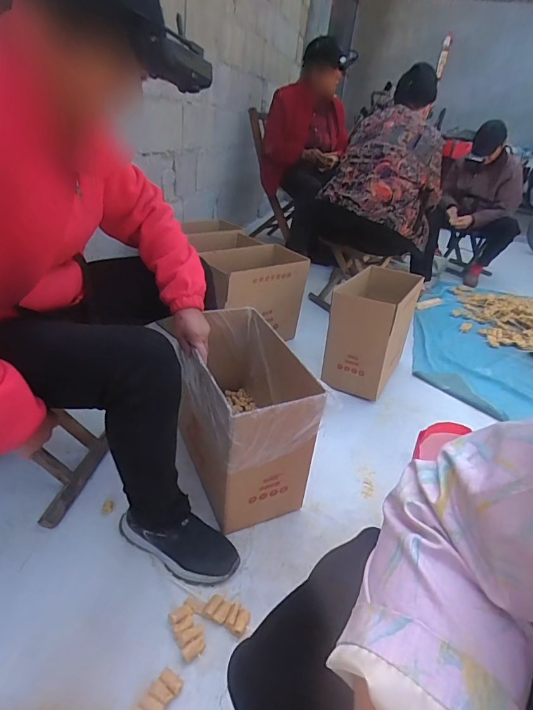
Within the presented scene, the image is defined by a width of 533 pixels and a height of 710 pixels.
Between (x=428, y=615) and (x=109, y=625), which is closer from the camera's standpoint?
(x=428, y=615)

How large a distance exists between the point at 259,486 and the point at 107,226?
61.5cm

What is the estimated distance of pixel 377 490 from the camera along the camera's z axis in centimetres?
100.4

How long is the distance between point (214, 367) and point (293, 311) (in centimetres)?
52.9

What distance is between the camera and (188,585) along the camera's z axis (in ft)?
2.456

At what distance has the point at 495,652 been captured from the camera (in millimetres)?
227

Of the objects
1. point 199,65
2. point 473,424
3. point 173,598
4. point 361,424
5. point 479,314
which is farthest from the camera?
point 479,314

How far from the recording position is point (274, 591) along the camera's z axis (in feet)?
2.512

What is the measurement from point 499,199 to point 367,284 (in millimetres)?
1469

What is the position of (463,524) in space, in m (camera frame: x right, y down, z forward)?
(0.120, 0.104, 0.253)

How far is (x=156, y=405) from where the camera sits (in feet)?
2.022

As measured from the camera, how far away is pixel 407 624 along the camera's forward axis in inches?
9.30

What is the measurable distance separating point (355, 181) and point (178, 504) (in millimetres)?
1420

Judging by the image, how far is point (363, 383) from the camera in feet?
4.245

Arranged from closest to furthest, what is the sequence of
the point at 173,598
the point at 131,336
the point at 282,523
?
the point at 131,336 < the point at 173,598 < the point at 282,523

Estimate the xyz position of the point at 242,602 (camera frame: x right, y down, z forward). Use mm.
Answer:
(-44, 441, 739)

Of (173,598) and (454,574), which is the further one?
(173,598)

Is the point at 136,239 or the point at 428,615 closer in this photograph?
the point at 428,615

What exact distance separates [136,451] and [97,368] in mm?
145

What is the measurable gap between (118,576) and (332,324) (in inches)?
33.80

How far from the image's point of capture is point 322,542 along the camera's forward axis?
2.836ft

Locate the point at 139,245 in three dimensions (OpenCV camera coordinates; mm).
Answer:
(-270, -232, 880)

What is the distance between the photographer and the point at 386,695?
212mm
